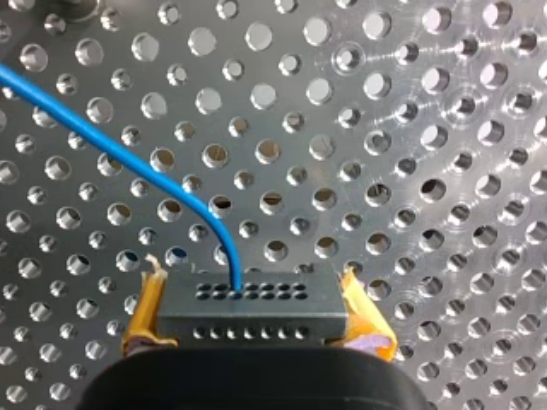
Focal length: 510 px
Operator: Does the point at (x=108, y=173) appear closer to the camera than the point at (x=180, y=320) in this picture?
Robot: no
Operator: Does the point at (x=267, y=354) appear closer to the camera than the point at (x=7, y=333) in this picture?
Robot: yes
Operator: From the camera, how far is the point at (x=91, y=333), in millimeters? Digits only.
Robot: 214
